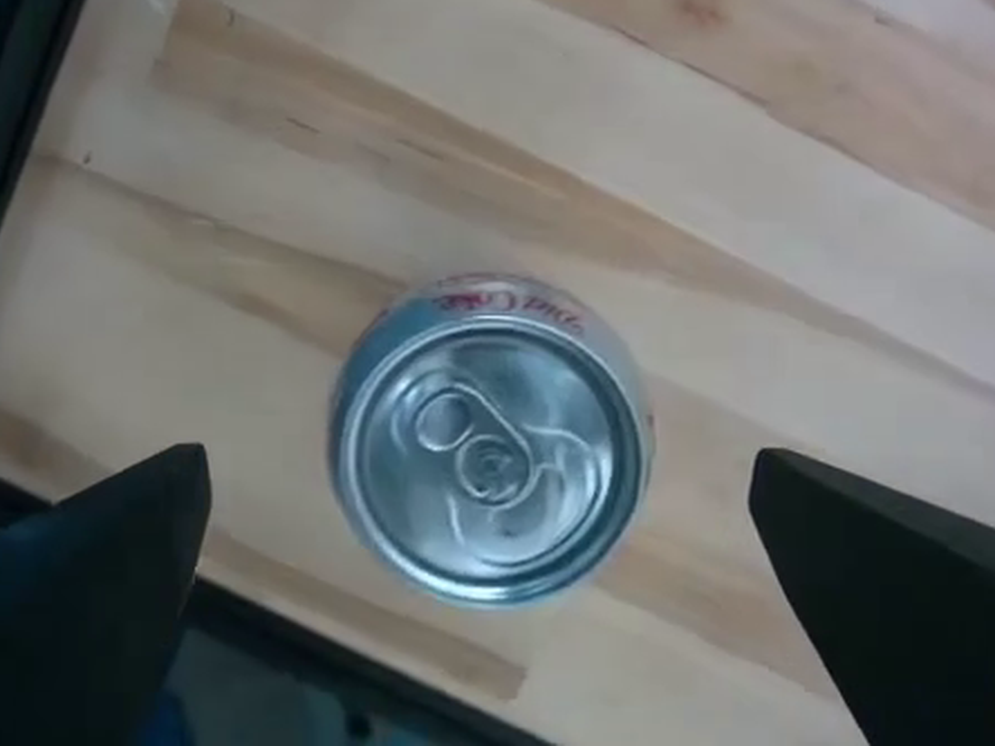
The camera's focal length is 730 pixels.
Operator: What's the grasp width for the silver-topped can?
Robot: 6 cm
